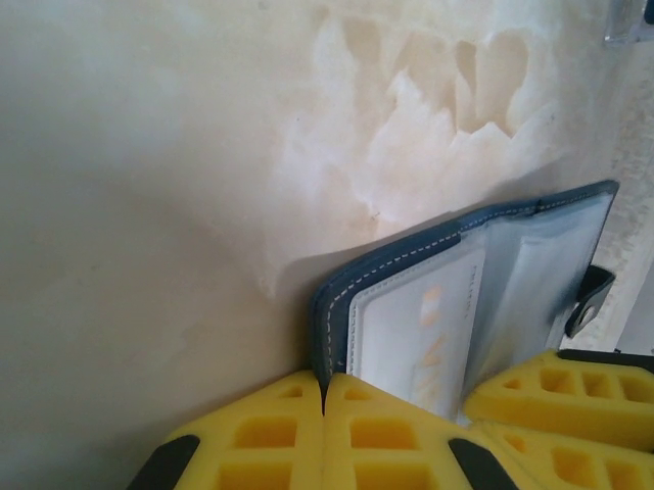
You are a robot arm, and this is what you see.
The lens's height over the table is 5.5 centimetres.
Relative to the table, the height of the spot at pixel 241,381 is 0.0 centimetres.
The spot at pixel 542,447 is 3.9 centimetres above the table.
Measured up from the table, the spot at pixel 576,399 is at 4.0 centimetres.
